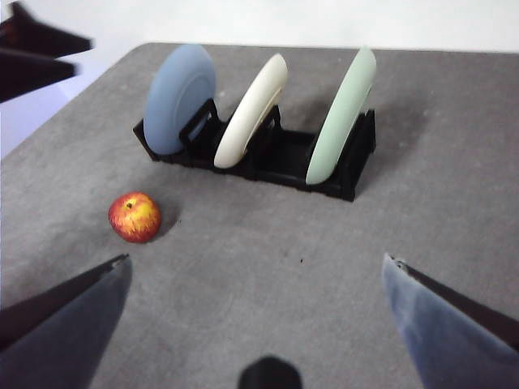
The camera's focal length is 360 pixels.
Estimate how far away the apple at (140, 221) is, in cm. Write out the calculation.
Real span ≈ 8.0 cm
Opposite edges: (116, 198), (154, 235)
Apparent span = √((154 − 116)² + (235 − 198)²) = 53 px
Distance = focal length × real span ÷ apparent span = 360 × 8.0 ÷ 53 = 54.3 cm
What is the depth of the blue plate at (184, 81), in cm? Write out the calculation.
Real span ≈ 17.9 cm
Opposite edges: (148, 145), (205, 51)
Apparent span = √((205 − 148)² + (145 − 51)²) = 110 px
Distance = focal length × real span ÷ apparent span = 360 × 17.9 ÷ 110 = 58.6 cm
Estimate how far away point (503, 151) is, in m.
0.521
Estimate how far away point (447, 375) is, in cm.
8.0
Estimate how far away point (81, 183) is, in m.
0.711
